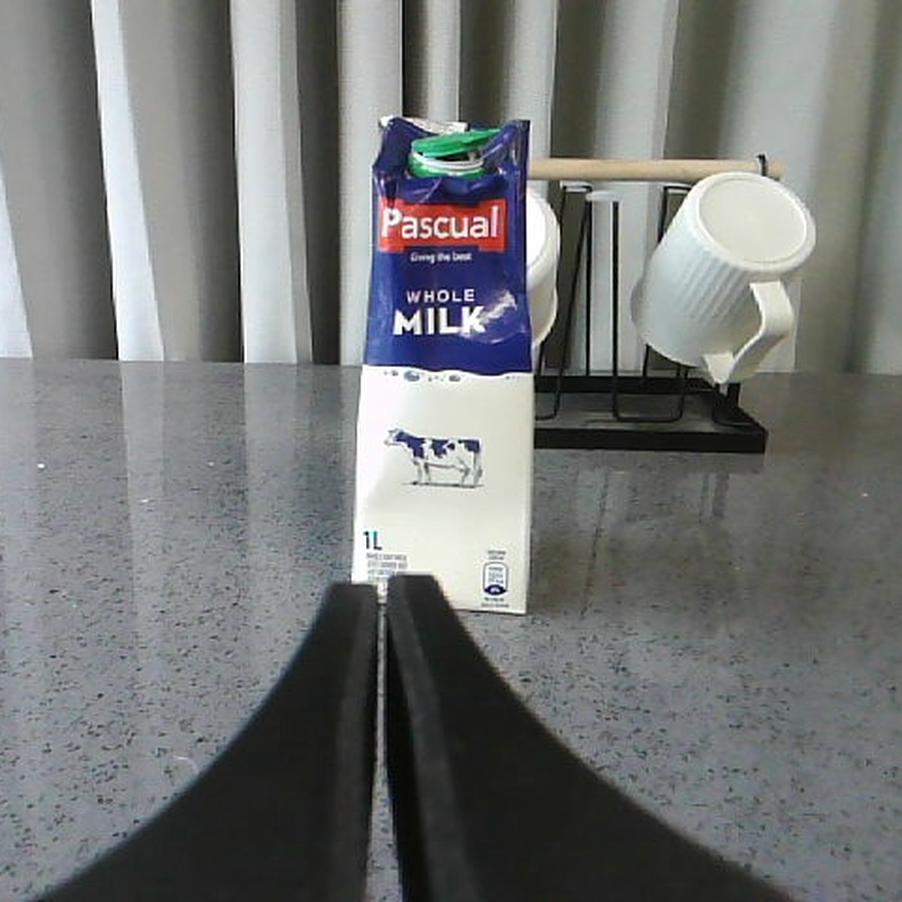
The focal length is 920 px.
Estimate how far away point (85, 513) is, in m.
0.484
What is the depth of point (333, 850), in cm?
6.3
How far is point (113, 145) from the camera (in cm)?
72.8
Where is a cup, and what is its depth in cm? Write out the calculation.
Location: (713, 311)
Opposite edges: (684, 363), (777, 183)
Apparent span = √((777 - 684)² + (363 - 183)²) = 203 px
Actual span ≈ 11.7 cm
Distance = focal length · actual span / apparent span = 920 · 11.7 / 203 = 53.0 cm
